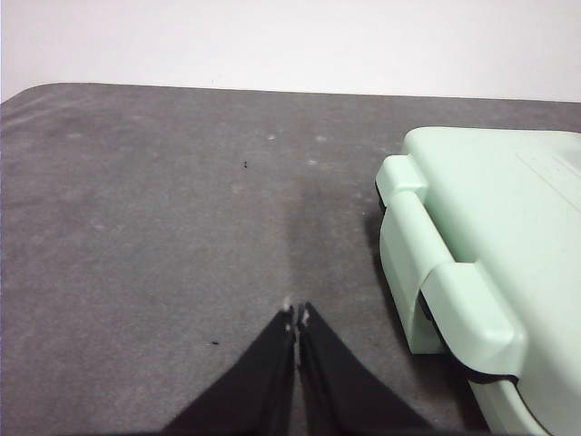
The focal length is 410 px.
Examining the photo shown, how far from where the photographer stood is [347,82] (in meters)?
0.683

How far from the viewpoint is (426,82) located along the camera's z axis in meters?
0.692

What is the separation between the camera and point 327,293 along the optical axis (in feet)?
0.972

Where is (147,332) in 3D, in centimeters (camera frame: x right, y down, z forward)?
(-9.4, 7.2, 26.0)

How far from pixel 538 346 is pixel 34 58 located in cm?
74.2

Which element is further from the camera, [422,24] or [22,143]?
[422,24]

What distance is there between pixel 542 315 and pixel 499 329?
0.017 m

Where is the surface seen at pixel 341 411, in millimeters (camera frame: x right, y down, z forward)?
(8, 33, 70)

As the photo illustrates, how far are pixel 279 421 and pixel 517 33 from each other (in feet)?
2.447

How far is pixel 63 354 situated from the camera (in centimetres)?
24.4

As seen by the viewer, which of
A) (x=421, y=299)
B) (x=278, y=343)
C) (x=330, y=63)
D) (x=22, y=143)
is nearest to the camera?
(x=278, y=343)

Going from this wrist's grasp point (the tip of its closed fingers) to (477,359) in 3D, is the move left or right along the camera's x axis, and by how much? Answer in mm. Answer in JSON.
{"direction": "right", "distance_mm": 74}

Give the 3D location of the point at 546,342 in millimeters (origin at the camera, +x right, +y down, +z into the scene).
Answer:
(96, 48, 159)

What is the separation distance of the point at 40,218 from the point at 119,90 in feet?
1.181

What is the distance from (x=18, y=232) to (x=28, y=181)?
0.290 feet

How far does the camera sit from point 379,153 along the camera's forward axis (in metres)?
0.500

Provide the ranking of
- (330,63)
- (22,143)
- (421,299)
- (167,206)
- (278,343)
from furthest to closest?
(330,63) → (22,143) → (167,206) → (421,299) → (278,343)

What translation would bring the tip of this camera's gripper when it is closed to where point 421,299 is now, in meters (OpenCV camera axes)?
(0.063, 0.012, 0.090)

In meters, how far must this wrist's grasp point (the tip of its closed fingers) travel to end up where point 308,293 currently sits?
0.174

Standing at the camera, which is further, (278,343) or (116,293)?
(116,293)

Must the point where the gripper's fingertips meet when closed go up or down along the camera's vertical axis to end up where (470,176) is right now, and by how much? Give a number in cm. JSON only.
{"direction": "up", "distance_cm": 5.6}

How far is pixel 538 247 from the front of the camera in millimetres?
202

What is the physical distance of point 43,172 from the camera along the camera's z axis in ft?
1.371

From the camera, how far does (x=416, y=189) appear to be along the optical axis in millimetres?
273

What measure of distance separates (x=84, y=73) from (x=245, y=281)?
0.529 metres

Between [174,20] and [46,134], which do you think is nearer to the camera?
[46,134]

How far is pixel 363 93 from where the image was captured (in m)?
0.694
